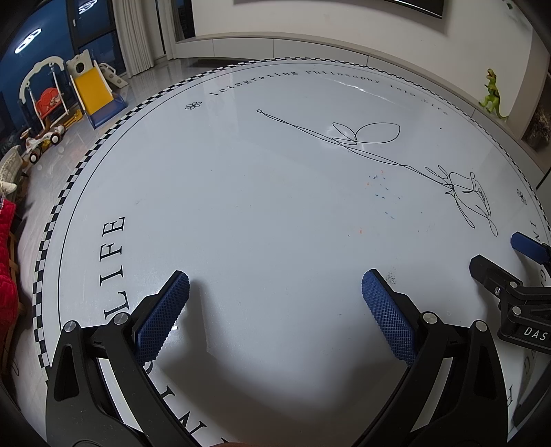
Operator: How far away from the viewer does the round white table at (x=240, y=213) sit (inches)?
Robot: About 5.5 in
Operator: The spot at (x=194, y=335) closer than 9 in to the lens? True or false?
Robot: True
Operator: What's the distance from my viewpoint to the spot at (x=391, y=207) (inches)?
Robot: About 5.6 in
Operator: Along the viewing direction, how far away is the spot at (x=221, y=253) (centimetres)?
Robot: About 12.3 cm
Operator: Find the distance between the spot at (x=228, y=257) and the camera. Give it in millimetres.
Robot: About 121 mm
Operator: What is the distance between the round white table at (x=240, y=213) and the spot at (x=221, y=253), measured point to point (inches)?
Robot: About 1.2 in
